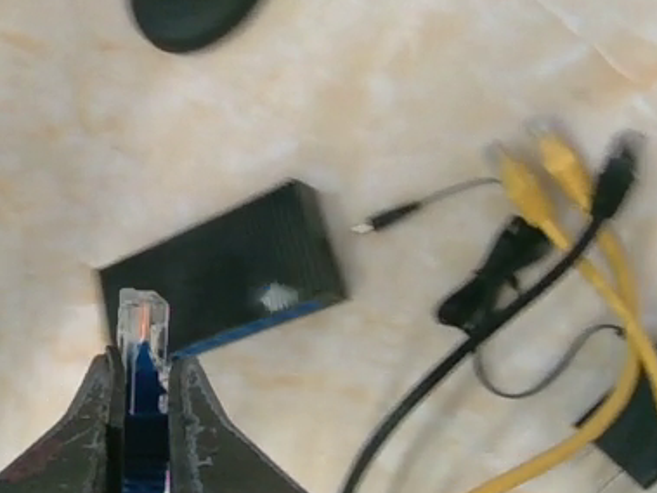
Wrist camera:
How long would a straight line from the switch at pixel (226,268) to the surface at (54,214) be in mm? Straight line: 166 mm.
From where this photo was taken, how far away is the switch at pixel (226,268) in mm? I'd estimate 405 mm.
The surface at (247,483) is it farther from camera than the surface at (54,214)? no
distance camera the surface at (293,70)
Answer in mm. Around 447 mm.
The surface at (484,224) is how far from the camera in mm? Its depth is about 385 mm.
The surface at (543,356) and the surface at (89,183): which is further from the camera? The surface at (89,183), it's more distant.
